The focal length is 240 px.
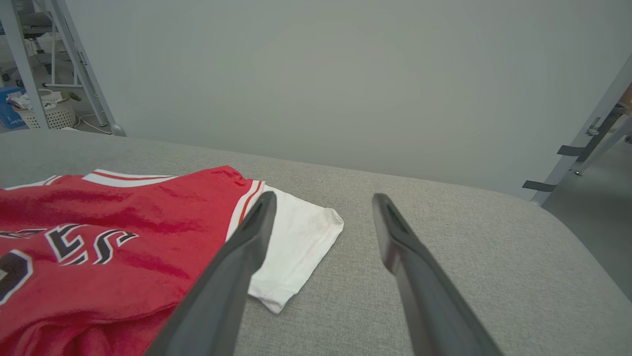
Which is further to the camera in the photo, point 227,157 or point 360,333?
point 227,157

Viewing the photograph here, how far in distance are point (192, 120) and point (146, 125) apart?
0.180m

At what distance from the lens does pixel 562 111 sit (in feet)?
1.400

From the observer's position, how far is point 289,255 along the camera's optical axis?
0.237 m

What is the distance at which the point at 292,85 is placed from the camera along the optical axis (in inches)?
20.84

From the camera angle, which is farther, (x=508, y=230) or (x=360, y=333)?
(x=508, y=230)

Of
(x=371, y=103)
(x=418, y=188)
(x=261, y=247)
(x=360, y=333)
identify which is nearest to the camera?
(x=261, y=247)

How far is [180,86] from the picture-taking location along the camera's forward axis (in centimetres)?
60.5

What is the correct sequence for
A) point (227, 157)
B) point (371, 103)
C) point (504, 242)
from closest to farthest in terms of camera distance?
point (504, 242)
point (227, 157)
point (371, 103)

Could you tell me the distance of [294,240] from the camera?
0.251 meters

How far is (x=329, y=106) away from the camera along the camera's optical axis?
53.5cm

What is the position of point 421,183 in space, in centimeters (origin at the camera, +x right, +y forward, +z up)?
(17.0, 38.6, -1.1)

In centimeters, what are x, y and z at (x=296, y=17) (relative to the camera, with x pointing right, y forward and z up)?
(-3.6, 45.2, 29.8)

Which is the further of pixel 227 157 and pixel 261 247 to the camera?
pixel 227 157

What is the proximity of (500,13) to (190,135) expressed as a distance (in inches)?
29.11

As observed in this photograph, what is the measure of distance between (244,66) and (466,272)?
0.544 metres

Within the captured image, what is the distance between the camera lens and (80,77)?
1153mm

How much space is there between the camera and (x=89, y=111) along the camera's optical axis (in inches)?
54.92

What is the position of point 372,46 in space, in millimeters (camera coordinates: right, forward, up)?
(105, 447, 241)

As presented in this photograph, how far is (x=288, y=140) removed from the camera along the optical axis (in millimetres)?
611

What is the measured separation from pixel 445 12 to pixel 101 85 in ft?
2.867

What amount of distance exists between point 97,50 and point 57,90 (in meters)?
1.072

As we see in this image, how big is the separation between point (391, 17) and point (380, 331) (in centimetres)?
46.3
